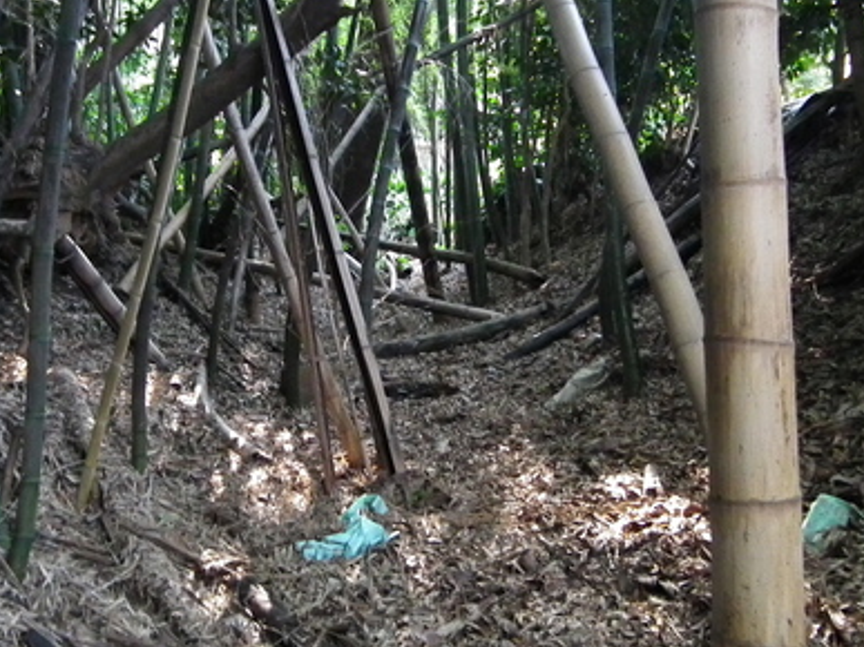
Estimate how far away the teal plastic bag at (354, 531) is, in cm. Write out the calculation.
Endpoints: (304, 560), (384, 499)
True span: about 28.5 cm
Apparent span = sqrt((384 - 304)^2 + (560 - 499)^2) = 101 px
Focal length: about 950 px
Depth = focal length * true span / apparent span = 950 * 28.5 / 101 = 268.1 cm
